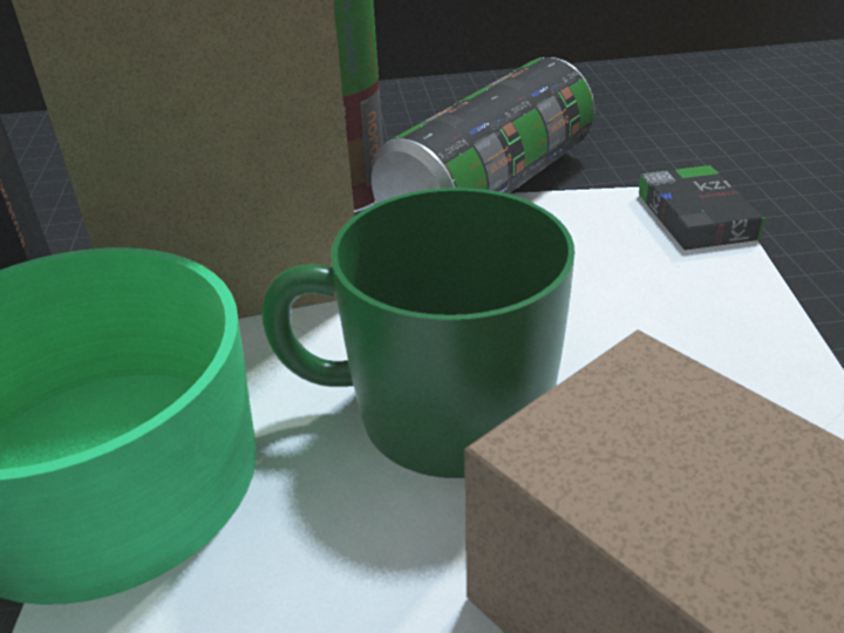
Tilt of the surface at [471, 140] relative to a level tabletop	36 deg
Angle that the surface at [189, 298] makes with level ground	87 deg
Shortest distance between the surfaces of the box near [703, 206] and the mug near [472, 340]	0.114 meters
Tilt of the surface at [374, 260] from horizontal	88 deg
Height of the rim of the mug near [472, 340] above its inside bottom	0.068 meters
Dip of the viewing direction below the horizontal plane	37 deg
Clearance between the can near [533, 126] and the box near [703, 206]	0.043 meters
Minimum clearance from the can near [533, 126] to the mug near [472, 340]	0.065 meters
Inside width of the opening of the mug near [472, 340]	0.075 meters
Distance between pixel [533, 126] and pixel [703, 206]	0.092 meters
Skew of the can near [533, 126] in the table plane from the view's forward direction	40 deg
